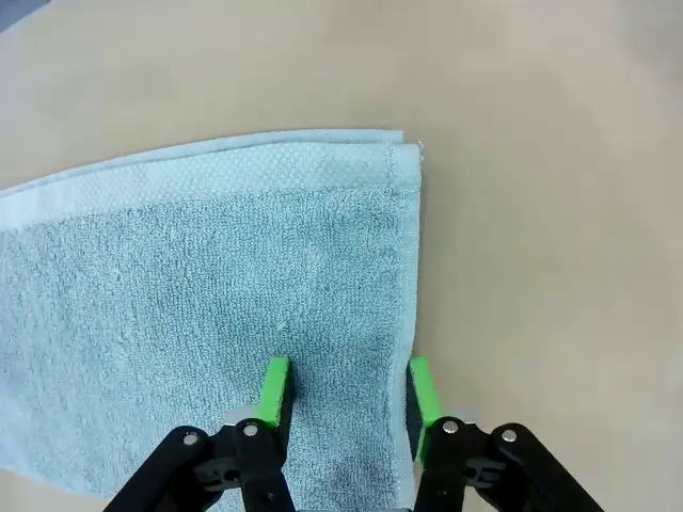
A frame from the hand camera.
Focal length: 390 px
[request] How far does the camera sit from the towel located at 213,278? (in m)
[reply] ~0.151 m
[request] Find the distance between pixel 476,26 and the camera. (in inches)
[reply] ~5.4 in
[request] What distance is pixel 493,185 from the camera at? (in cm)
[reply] ~14.5 cm
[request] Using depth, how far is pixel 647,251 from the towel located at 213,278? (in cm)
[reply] ~19.8 cm
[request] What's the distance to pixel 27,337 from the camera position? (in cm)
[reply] ~16.1 cm
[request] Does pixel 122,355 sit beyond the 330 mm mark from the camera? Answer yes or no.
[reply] no
